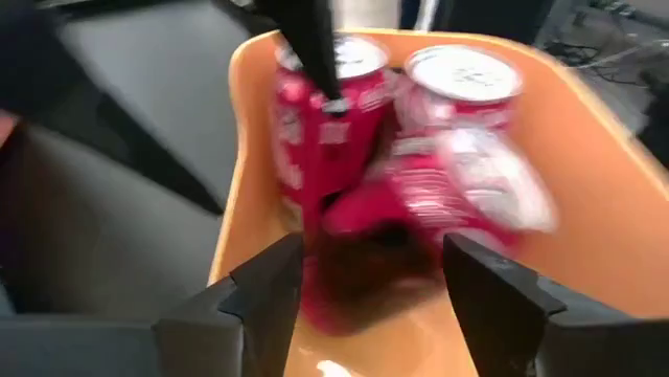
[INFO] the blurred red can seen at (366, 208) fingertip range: 4 cm
